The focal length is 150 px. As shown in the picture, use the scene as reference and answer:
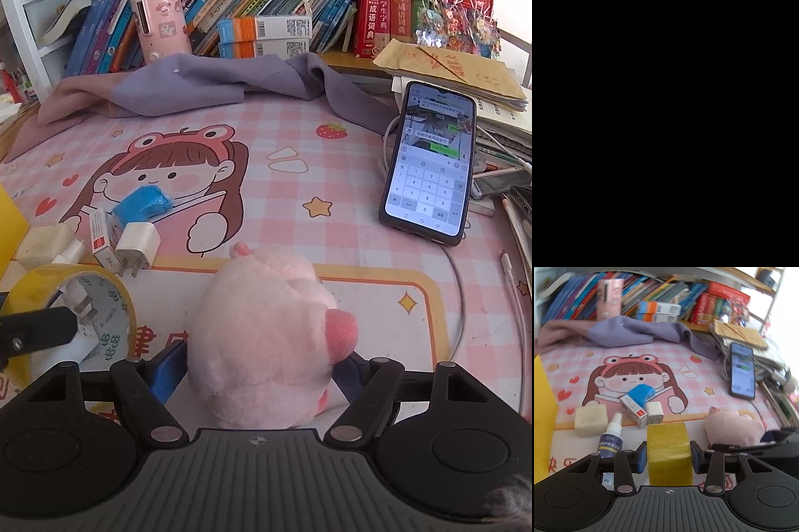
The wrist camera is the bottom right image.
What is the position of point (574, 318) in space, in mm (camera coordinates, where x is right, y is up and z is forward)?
(-356, 316, 447)

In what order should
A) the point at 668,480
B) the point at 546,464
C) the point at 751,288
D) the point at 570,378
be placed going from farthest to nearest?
the point at 751,288, the point at 570,378, the point at 546,464, the point at 668,480

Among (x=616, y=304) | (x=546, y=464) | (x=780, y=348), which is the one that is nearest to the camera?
(x=546, y=464)

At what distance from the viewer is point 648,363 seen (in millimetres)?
380

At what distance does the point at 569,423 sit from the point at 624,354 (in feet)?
0.795

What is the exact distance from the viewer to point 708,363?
43.2 centimetres

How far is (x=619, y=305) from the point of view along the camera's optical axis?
0.421m

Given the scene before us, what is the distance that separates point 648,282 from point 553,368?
431 millimetres

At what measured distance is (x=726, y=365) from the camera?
1.263 ft

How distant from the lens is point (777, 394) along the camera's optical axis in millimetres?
349

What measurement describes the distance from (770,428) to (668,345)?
1.243 feet

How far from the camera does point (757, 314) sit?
54.6 cm

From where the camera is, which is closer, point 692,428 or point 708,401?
point 692,428

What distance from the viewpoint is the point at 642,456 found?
0.340ft

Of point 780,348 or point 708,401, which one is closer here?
point 708,401

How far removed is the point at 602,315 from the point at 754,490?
1.786ft

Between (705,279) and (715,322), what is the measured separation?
0.877ft

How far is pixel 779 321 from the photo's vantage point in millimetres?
772

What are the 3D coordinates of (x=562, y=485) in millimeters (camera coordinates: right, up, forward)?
(-51, -40, 52)

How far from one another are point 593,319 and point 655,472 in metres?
0.582

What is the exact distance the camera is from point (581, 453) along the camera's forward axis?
0.194m

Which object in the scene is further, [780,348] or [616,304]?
[780,348]

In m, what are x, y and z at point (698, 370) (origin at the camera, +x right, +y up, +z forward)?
(0.086, 0.081, 0.400)
